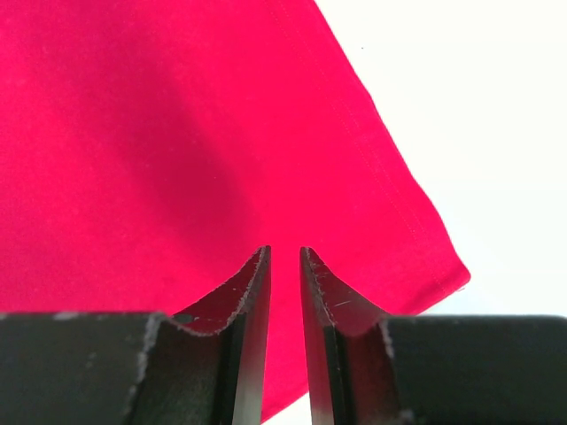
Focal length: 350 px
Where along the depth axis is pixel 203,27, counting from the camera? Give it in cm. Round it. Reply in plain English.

About 20 centimeters.

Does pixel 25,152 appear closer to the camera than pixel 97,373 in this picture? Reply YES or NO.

NO

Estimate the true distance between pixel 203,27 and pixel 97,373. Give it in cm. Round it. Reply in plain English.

Close to 22 centimeters.

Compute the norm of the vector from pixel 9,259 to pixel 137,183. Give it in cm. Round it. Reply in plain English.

I'd say 9 centimeters.

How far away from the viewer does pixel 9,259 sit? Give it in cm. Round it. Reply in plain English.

Around 21 centimeters.

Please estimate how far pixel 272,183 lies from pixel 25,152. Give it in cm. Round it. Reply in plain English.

It comes to 15 centimeters.

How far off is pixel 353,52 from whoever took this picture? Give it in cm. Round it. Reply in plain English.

That's 21 centimeters.

